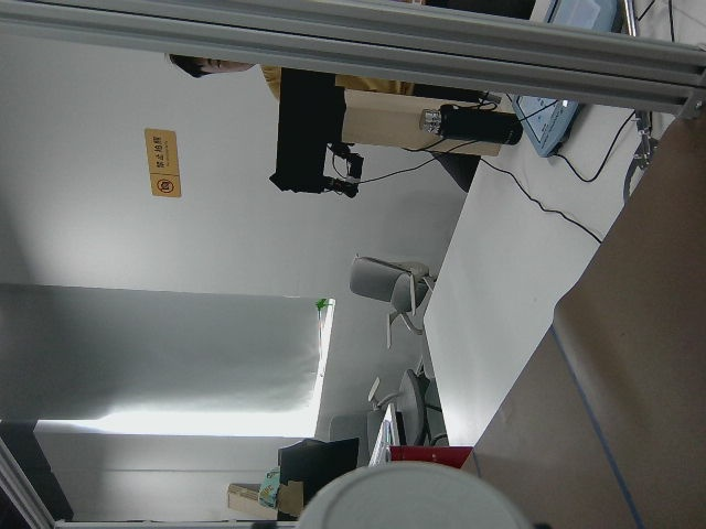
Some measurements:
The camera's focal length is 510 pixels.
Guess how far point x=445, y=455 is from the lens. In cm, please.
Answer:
126.7 cm
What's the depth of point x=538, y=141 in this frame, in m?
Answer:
1.014 m
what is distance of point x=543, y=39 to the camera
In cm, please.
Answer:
45.9 cm
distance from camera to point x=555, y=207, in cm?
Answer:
99.3 cm
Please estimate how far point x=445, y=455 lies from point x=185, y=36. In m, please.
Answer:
1.129 m
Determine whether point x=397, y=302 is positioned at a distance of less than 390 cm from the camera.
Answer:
yep
